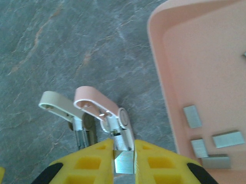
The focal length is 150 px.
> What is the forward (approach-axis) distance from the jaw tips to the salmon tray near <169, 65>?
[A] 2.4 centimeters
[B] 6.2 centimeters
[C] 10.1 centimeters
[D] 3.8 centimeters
[C]
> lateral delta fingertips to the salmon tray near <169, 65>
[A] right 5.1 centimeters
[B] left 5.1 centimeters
[A]
